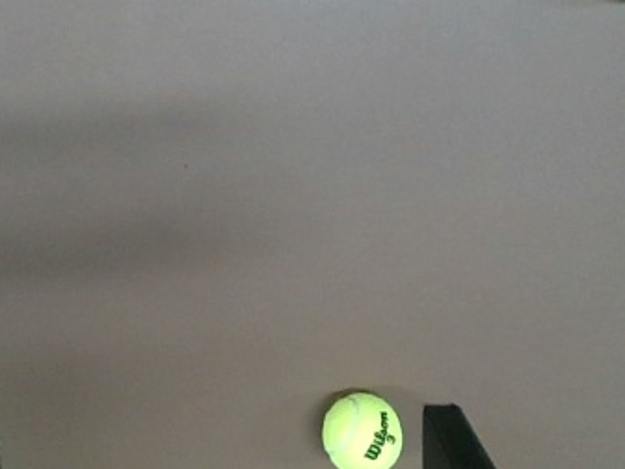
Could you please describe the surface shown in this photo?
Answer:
It is a plain, smooth-looking greyish-brown surface with a few soft shadows across it.
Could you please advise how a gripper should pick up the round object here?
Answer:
Please close the fingers gently and evenly around its middle, as it could roll away if nudged.
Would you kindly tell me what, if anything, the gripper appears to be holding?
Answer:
Nothing, as far as can be seen.
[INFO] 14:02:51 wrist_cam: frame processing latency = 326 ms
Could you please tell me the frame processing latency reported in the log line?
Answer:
The reported frame processing latency is 326 ms.
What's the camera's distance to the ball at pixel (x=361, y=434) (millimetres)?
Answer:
619 millimeters
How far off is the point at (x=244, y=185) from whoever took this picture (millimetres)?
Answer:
598 millimeters
